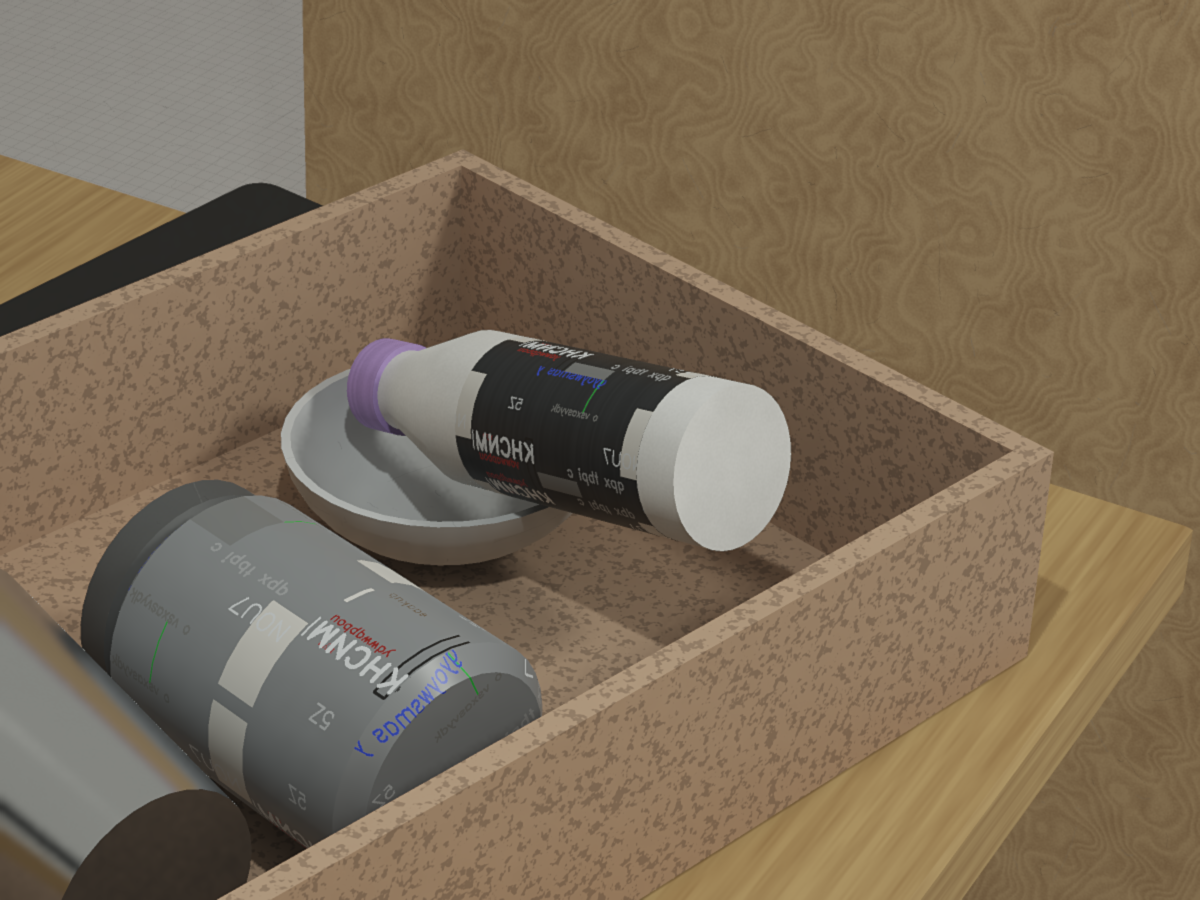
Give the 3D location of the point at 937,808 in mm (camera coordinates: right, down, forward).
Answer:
(98, 104, 920)

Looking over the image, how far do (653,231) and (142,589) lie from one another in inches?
23.26

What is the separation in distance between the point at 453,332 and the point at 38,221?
0.609ft

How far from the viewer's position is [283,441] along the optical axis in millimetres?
1008

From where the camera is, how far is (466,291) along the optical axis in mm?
1109

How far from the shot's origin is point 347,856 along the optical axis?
776 millimetres

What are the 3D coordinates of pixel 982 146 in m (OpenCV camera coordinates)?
(0.161, -0.127, 1.330)

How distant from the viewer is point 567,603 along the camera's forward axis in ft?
3.259

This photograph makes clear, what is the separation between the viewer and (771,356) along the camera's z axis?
1006 mm

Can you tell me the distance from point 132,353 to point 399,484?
98 mm

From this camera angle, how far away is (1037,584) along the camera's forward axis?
1.018 m

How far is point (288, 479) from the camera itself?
3.437 ft

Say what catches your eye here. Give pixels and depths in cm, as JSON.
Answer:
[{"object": "bottle", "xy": [584, 432], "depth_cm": 93.0}]

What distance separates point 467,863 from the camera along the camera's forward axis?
81.3 centimetres

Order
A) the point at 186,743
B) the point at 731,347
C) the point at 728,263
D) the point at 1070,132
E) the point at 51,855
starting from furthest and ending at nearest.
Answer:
the point at 728,263, the point at 1070,132, the point at 731,347, the point at 186,743, the point at 51,855

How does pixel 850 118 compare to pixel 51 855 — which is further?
pixel 850 118

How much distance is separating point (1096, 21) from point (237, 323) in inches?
16.48

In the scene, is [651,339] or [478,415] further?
[651,339]
